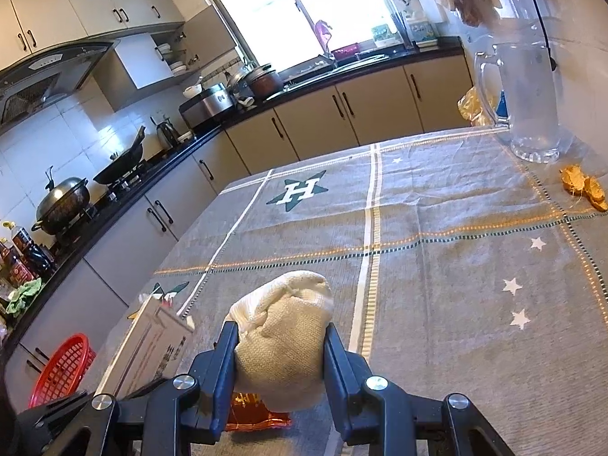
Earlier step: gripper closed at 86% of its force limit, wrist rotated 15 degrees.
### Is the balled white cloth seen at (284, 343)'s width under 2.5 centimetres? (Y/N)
N.

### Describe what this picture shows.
A black gripper holds a bunched cream-coloured cloth over a table with a patterned grey tablecloth, with kitchen cabinets, pots and a window in the background.

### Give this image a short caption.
Gripper holding cloth in a kitchen

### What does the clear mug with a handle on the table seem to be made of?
Glass or clear plastic

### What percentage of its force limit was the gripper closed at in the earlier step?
86%

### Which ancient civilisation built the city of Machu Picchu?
Machu Picchu was built by the Inca.

